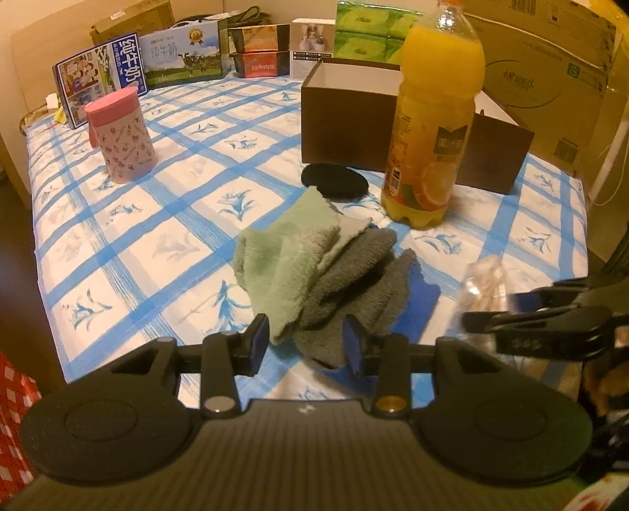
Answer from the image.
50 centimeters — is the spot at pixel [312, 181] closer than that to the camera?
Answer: Yes.
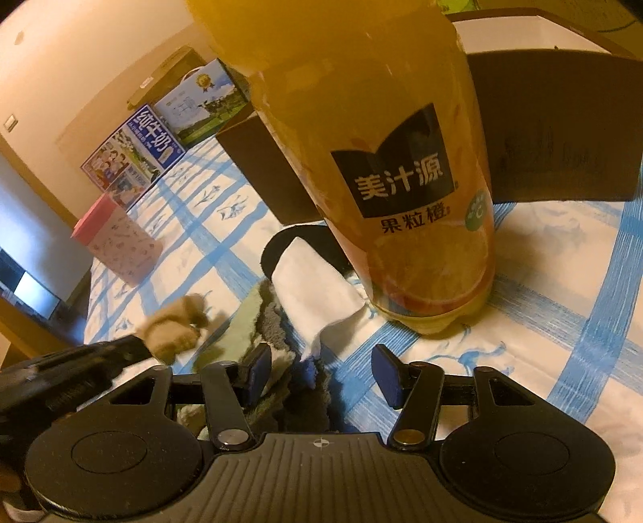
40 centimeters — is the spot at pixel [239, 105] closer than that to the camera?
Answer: No.
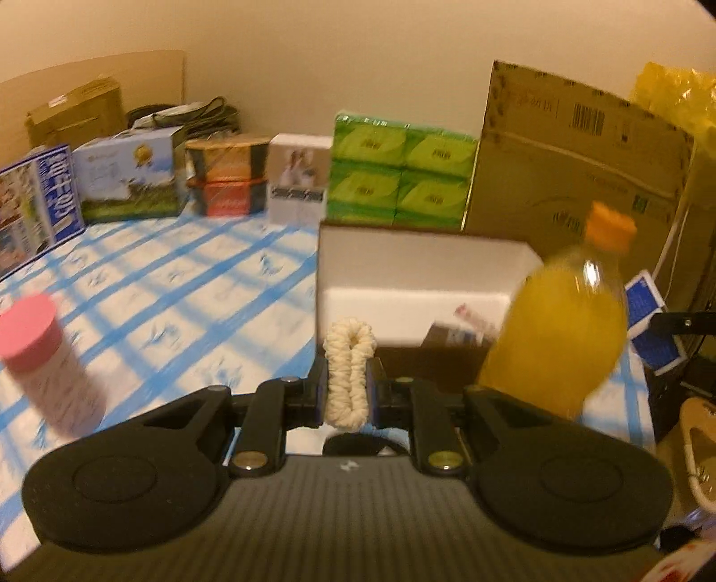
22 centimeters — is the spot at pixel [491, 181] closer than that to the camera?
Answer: No.
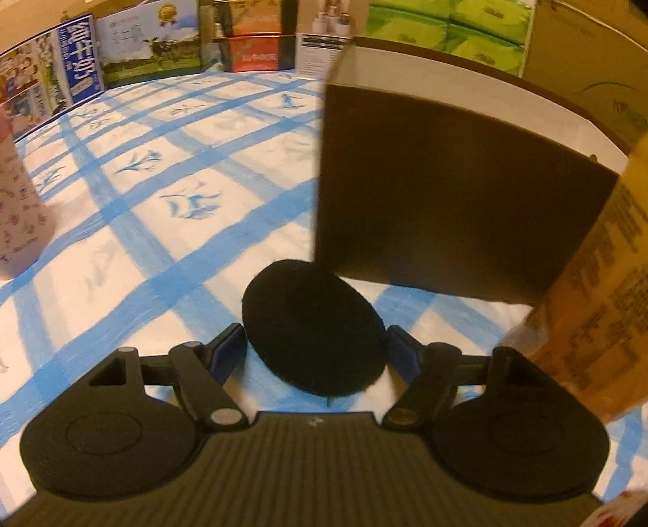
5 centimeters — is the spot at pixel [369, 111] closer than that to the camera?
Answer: No.
